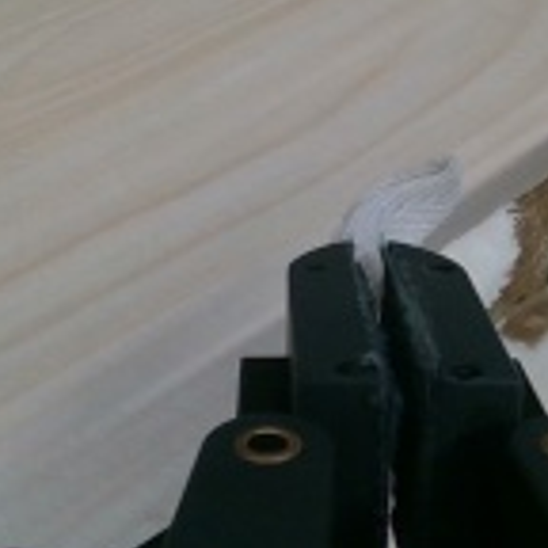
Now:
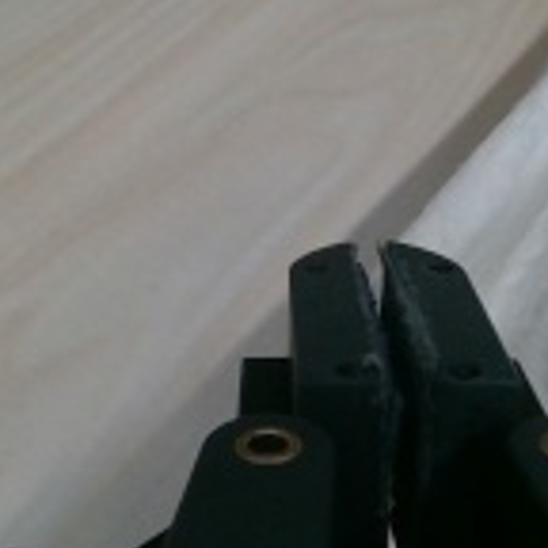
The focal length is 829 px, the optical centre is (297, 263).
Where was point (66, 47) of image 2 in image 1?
hidden
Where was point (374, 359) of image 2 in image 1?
on the gripper
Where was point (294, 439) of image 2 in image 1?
on the gripper
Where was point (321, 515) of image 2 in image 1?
on the gripper
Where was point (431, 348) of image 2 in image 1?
on the gripper
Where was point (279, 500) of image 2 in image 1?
on the gripper
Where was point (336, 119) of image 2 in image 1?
out of view
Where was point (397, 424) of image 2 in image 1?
on the gripper
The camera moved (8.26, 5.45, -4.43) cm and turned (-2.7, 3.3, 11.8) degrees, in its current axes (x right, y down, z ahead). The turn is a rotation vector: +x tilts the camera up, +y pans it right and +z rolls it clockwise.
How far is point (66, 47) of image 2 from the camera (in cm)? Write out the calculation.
Same point in image 1: hidden, so can't triangulate
Depth ≈ 23.1 cm
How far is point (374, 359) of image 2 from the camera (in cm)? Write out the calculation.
Same point in image 1: it moves with the camera, so can't triangulate
Depth ≈ 8.4 cm
